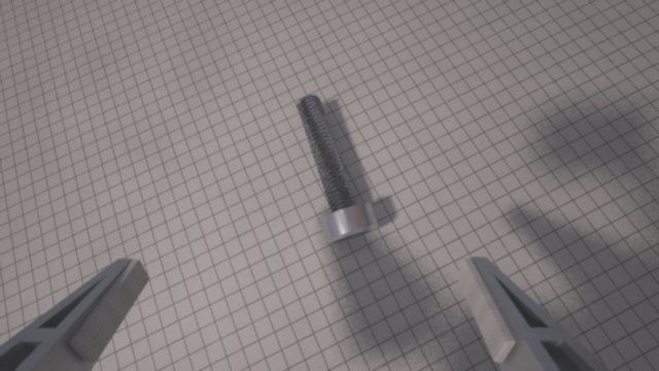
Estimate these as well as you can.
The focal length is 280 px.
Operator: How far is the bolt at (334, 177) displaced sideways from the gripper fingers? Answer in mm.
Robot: 11 mm to the right
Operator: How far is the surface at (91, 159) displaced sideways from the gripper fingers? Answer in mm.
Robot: 160 mm to the left
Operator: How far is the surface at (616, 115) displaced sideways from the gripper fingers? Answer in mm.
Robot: 188 mm to the right
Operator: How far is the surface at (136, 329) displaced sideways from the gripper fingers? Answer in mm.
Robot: 105 mm to the left
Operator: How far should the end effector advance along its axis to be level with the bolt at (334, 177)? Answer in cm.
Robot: 7.6 cm
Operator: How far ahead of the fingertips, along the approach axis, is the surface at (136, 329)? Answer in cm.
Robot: 3.3 cm
